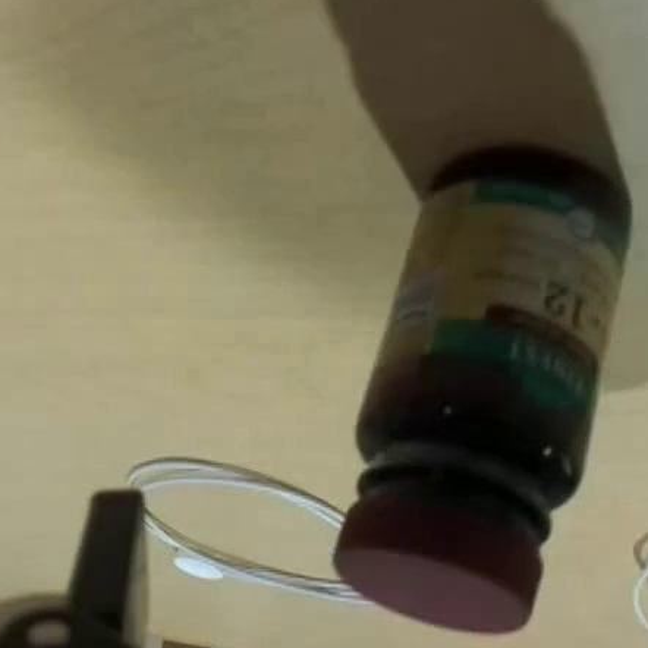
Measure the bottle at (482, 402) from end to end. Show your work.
Actual size ≈ 10.5 cm
Edge pixels: (422, 618), (552, 153)
Apparent size = √((552 − 422)² + (618 − 153)²) = 483 px
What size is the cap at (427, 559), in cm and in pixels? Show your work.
Actual size ≈ 3.9 cm
Edge pixels: (339, 537), (537, 587)
Apparent size = √((537 − 339)² + (587 − 537)²) = 204 px
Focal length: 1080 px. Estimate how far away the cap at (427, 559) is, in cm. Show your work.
Distance = focal length × actual size ÷ apparent size = 1080 × 3.9 ÷ 204 = 20.6 cm
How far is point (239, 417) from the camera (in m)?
0.410
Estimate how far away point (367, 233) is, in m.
0.282
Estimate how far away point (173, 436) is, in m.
0.445
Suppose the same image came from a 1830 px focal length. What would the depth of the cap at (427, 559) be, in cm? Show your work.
Distance = focal length × actual size ÷ apparent size = 1830 × 3.9 ÷ 204 = 35.0 cm
